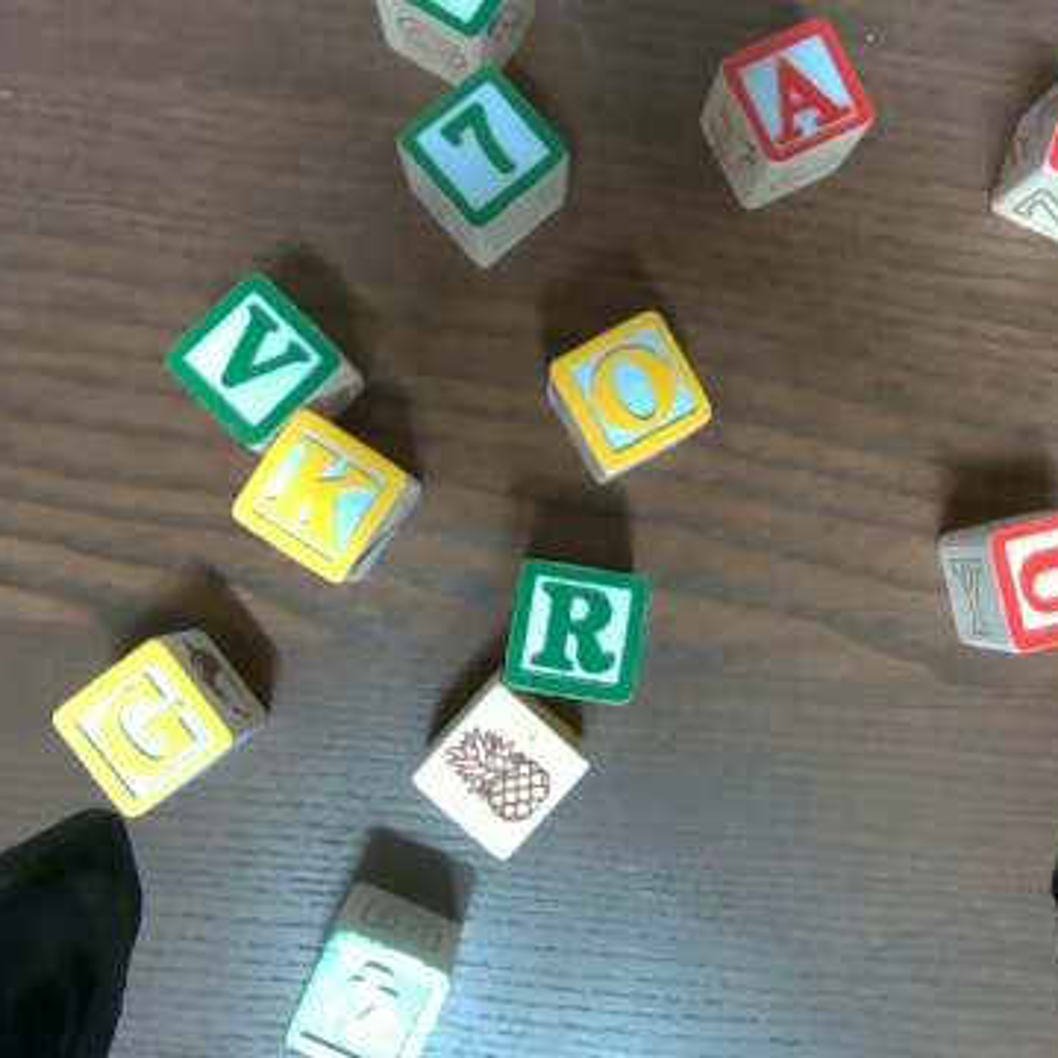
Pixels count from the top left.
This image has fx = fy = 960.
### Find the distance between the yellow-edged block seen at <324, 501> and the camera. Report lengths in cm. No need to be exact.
22 centimeters

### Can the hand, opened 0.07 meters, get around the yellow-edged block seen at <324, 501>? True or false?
True

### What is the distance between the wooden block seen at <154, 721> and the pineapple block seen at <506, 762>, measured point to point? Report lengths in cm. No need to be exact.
8 centimeters

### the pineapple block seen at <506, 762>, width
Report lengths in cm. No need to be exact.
3 centimeters

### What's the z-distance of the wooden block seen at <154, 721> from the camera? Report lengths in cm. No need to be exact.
21 centimeters

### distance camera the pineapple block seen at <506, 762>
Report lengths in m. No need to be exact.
0.22 meters

